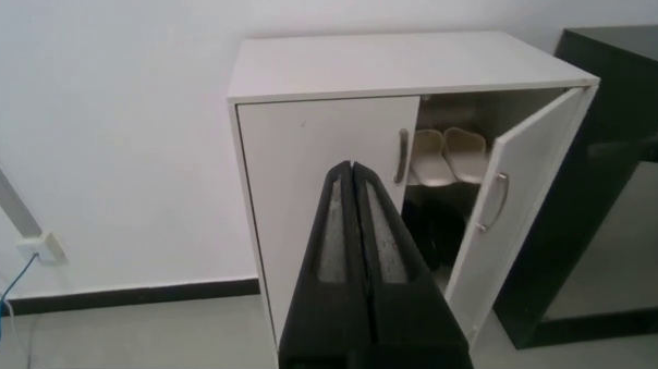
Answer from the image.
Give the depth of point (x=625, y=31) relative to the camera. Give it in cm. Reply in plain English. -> I'd say 80.3 cm.
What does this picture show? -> It shows a black gripper in front of a white cabinet that is partly open, with footwear inside.
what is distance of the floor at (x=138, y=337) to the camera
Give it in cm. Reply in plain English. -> 108.9 cm from the camera.
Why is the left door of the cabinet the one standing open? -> It is actually the right door that is open; the left one is closed.
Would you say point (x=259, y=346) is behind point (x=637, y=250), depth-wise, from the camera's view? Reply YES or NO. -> YES
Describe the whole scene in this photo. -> A white two-door cabinet stands against a pale wall on a grey floor, with its right door open and a pair of light-coloured shoes on a shelf inside. A black gripper reaches in from the bottom of the view. A dark piece of furniture stands to the right, and a cable is plugged in at the wall on the left.
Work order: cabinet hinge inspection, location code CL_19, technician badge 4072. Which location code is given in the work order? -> CL_19
